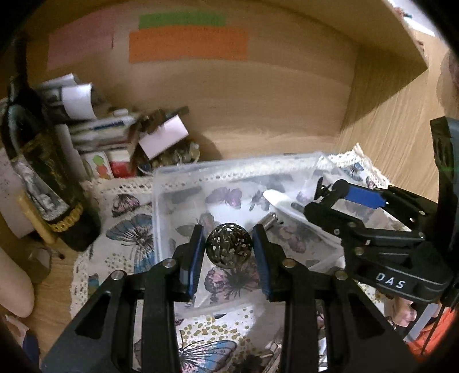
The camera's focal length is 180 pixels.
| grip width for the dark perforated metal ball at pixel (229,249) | 1.2 in. |
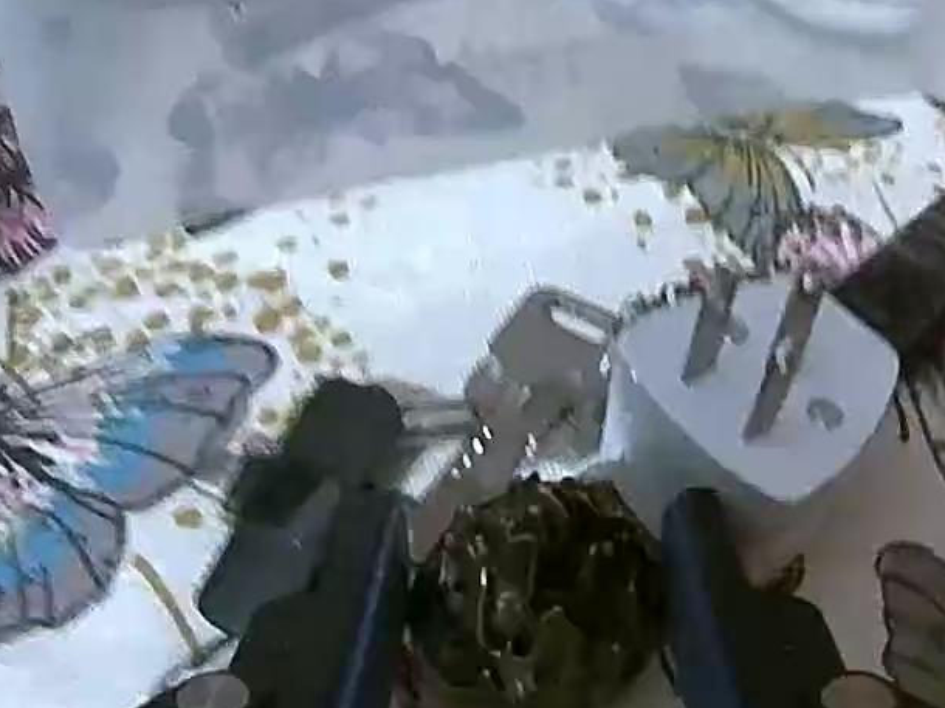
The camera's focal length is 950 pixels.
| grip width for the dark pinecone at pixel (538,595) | 1.3 in. |
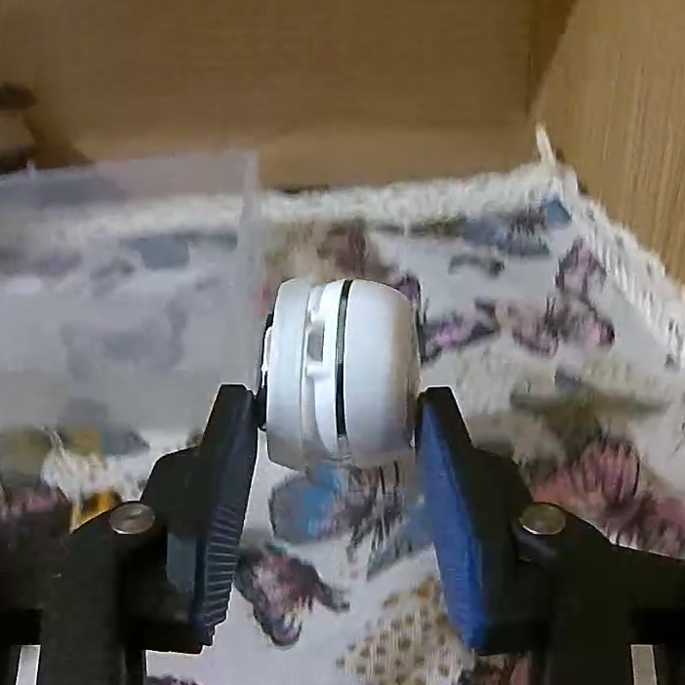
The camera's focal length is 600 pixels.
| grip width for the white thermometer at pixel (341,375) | 1.2 in. |
